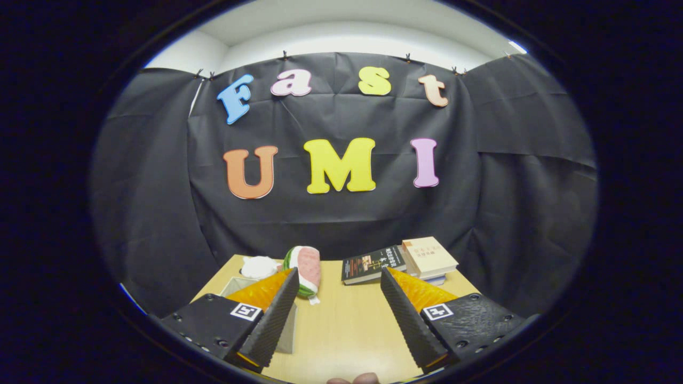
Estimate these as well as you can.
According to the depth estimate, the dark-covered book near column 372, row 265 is 25 in from the camera.
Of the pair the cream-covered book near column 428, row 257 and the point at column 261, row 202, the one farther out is the point at column 261, row 202.
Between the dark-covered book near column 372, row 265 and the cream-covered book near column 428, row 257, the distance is 9 in.
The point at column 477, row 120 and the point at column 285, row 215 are 54 in apart.
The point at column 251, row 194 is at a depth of 33 in.
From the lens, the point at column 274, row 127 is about 31 in away.
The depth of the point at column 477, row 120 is 30 in.
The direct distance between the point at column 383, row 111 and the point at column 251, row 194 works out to 34 in.
